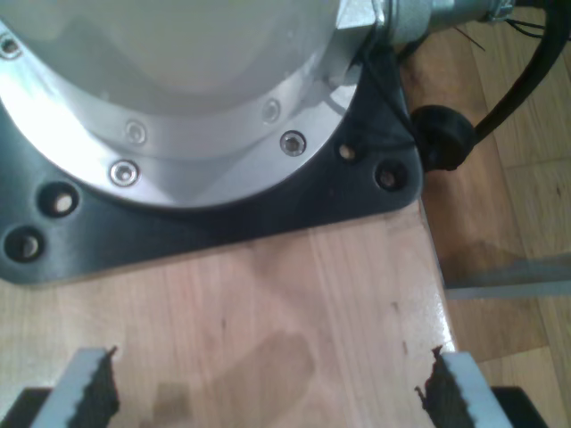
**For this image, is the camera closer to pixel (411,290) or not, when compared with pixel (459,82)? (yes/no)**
Yes.

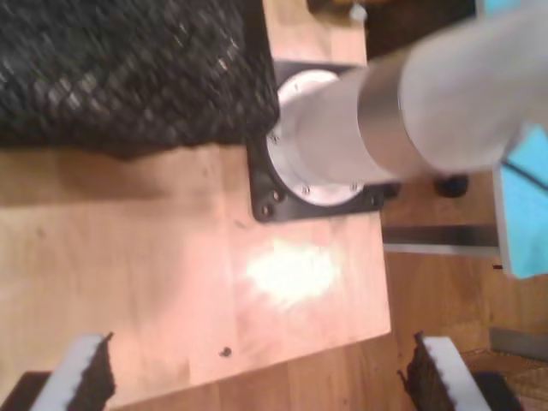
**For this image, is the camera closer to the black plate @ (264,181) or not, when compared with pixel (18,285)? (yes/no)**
No.

